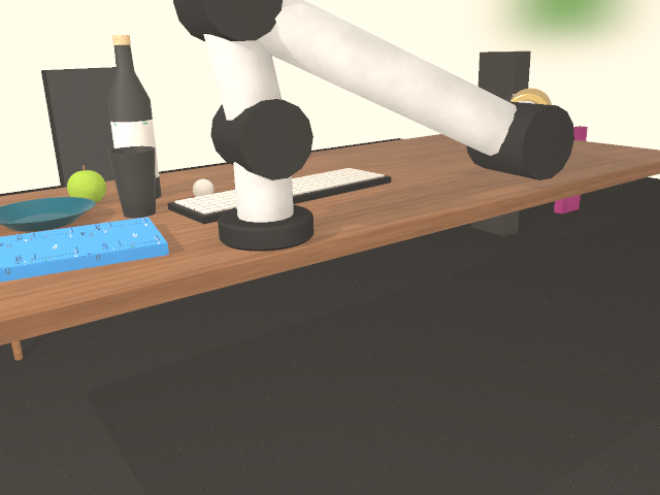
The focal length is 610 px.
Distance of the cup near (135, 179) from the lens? Along the camera's viewing axis, the cup near (135, 179) is 102.2 centimetres out.
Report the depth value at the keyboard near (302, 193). The depth at the keyboard near (302, 193) is 112.6 centimetres.
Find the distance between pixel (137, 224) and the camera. The range from the camera to pixel (137, 224) is 94.5 centimetres.
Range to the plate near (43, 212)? The distance from the camera to the plate near (43, 212) is 107.8 centimetres.
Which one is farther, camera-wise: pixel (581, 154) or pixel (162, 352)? Depth comparison of pixel (581, 154) and pixel (162, 352): the farther is pixel (162, 352).
